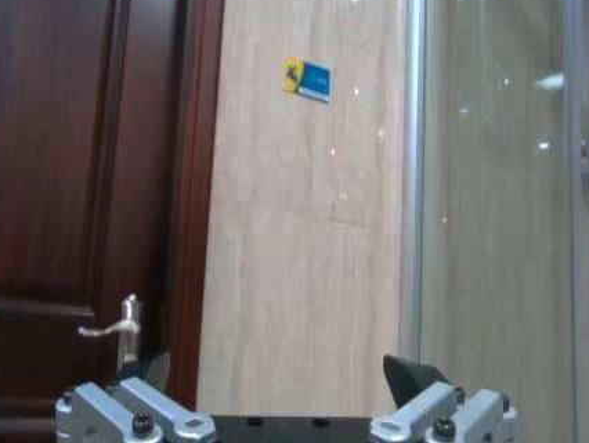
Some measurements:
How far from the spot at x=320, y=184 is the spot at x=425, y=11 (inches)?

19

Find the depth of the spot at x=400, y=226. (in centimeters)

114

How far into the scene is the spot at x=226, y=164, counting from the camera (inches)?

37

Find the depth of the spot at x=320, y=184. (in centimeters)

105

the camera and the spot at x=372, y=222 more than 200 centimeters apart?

No.

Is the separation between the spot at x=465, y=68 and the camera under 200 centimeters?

Yes.

